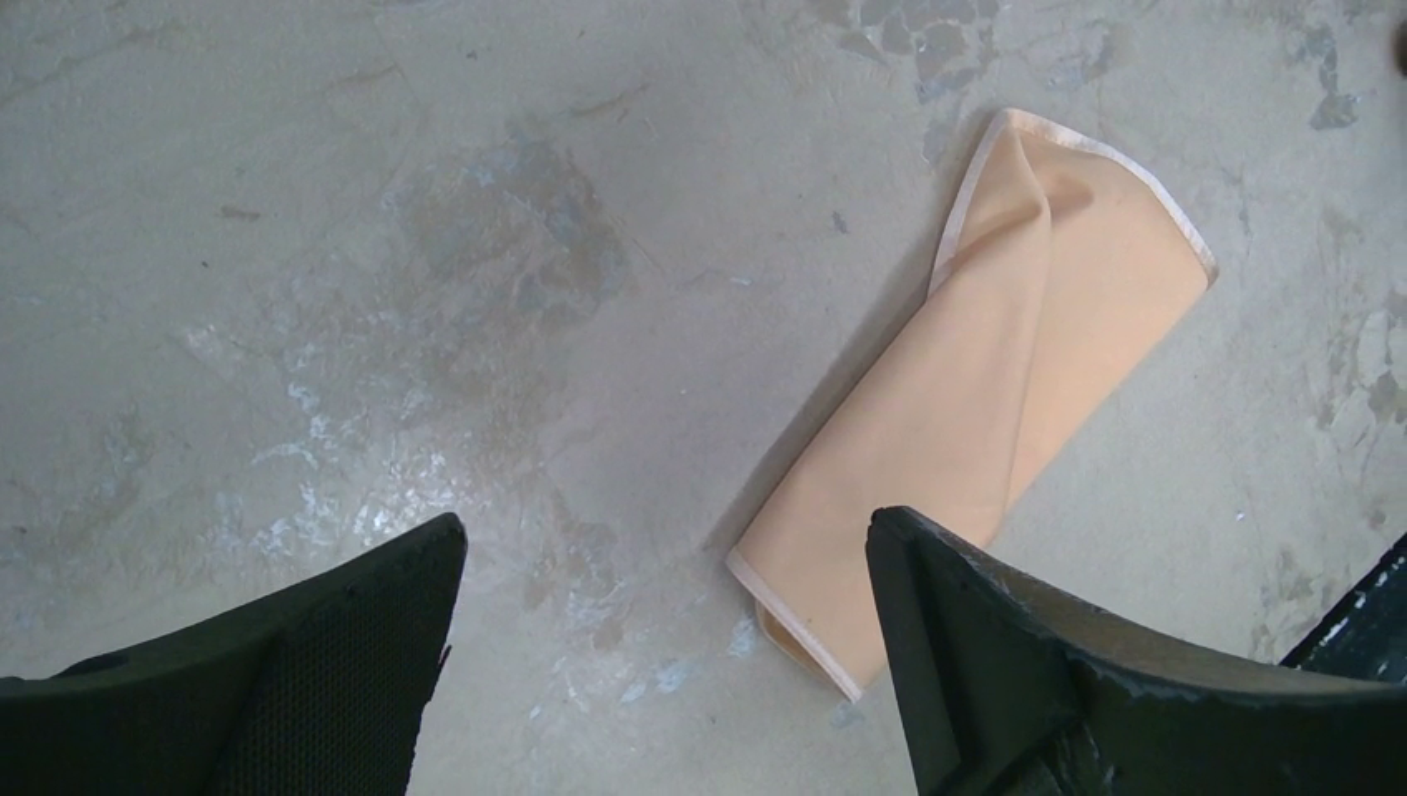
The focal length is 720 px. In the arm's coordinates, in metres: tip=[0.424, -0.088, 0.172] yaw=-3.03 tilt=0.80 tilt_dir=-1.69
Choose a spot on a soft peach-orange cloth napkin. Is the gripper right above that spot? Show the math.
Soft peach-orange cloth napkin: at (1072, 269)
Going straight down, the gripper lands at: (607, 442)
Gap right in the picture ≈ 0.199 m
Gap up in the picture ≈ 0.076 m
Picture right, in the arm's axes = (cos(yaw), sin(yaw)) = (cos(-3.03), sin(-3.03)) = (-0.994, -0.111)
Picture up, in the arm's axes = (-sin(yaw), cos(yaw)) = (0.111, -0.994)
Move = gap right × picture right + gap up × picture up = 0.199 × (-0.994, -0.111) + 0.076 × (0.111, -0.994) = (-0.189, -0.098) m
Goal = tip + move = (0.424, -0.088) + (-0.189, -0.098) = (0.235, -0.186) m
Length of the move = √((-0.189)² + (-0.098)²) = 0.213 m
Lined up (within 0.02 m)? 0.213 ≥ 0.02, so no
